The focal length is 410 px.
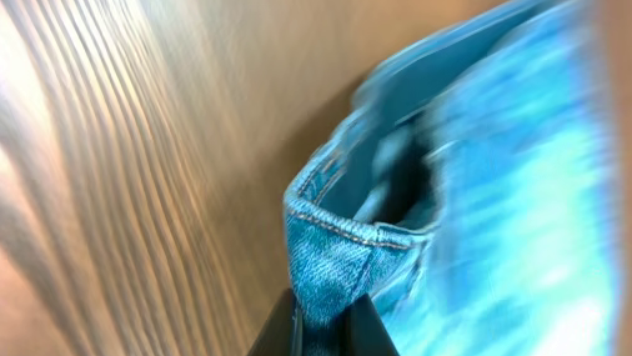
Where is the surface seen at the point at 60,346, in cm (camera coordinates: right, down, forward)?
(-13.5, 8.9, 22.0)

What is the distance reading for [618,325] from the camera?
0.44 m

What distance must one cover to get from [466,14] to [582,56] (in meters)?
0.14

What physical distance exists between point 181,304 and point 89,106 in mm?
121

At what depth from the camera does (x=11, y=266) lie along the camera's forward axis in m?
0.20

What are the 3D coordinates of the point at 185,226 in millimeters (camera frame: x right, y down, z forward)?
(-74, 28, 233)

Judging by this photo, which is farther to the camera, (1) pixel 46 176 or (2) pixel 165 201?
(2) pixel 165 201

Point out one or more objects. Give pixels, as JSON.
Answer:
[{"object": "jeans", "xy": [490, 191]}]

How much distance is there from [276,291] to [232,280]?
30mm

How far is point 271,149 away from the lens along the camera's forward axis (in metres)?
0.24

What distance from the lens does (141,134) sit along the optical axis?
8.44 inches

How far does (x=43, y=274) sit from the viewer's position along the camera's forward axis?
210mm

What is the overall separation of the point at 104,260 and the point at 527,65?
337 millimetres

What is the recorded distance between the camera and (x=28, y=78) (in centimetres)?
19.0

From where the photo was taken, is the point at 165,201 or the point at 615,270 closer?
the point at 165,201

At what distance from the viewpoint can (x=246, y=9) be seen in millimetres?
222

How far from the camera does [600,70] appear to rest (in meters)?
0.35

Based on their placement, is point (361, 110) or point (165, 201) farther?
point (361, 110)
